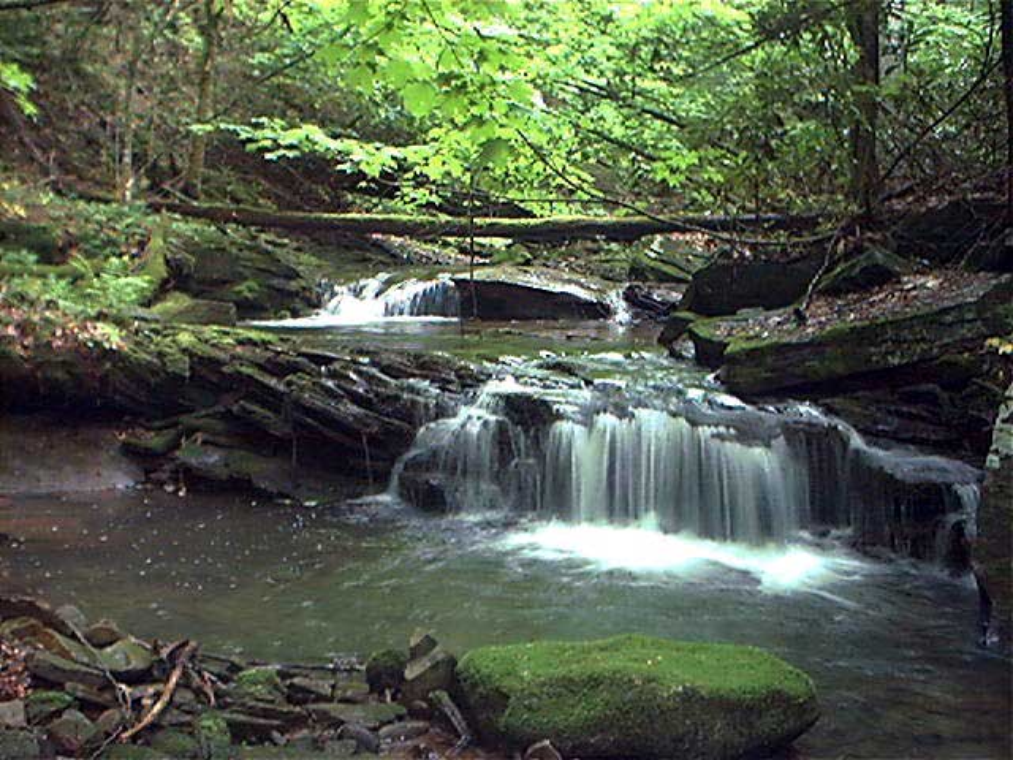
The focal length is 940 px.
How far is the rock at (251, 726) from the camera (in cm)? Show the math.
Edge pixels: (221, 717), (283, 725)
Actual size ~ 29.0 cm
Size in the image = sqrt((283 - 221)**2 + (725 - 717)**2) = 63 px
Depth = focal length * actual size / size in the image = 940 * 29.0 / 63 = 432.7 cm
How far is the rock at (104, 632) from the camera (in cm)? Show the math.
Edge pixels: (89, 643), (116, 625)
Actual size ~ 16.9 cm
Size in the image = sqrt((116 - 89)**2 + (643 - 625)**2) = 32 px
Depth = focal length * actual size / size in the image = 940 * 16.9 / 32 = 496.4 cm
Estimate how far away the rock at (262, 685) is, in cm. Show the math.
Edge pixels: (232, 684), (283, 684)
Actual size ~ 26.9 cm
Size in the image = 283 - 232 = 51 px
Depth = focal length * actual size / size in the image = 940 * 26.9 / 51 = 495.8 cm
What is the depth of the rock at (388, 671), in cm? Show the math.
Edge pixels: (383, 649), (383, 693)
Actual size ~ 24.0 cm
Size in the image = 693 - 649 = 44 px
Depth = focal length * actual size / size in the image = 940 * 24.0 / 44 = 512.7 cm
